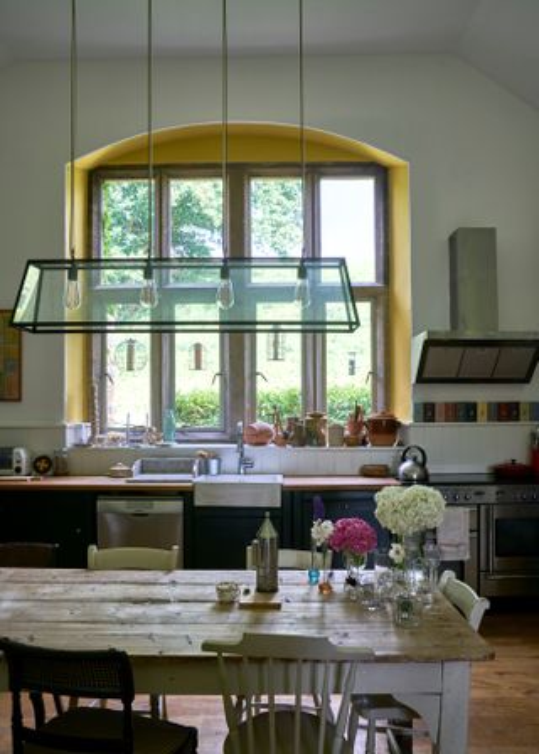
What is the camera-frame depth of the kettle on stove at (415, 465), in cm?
475.4
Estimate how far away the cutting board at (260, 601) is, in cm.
240.7
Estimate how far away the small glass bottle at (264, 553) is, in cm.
255.1
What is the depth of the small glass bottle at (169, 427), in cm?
544.1
